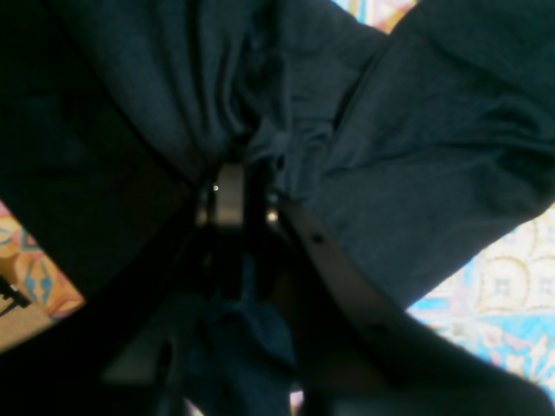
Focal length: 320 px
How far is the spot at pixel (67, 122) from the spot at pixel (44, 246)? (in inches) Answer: 2.2
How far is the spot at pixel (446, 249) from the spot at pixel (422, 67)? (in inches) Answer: 3.5
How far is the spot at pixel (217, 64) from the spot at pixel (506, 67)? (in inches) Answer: 5.4
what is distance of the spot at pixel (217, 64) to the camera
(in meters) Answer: 0.133
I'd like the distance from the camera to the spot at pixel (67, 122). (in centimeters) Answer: 13.0
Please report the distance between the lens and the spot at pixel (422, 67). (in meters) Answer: 0.154
